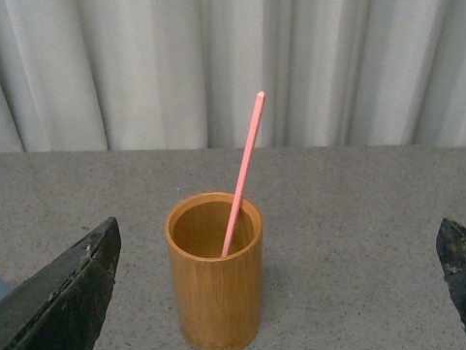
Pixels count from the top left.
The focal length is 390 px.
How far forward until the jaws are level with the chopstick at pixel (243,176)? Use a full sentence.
In the gripper's forward direction, the gap from the tips to the chopstick at pixel (243,176) measures 7.8 in.
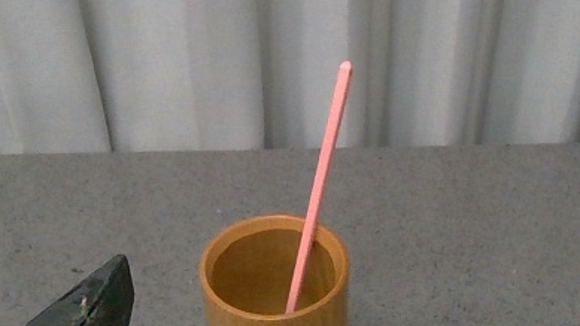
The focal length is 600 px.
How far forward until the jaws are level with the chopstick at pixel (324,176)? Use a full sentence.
In the gripper's forward direction, the gap from the tips to the chopstick at pixel (324,176) measures 8.1 in.
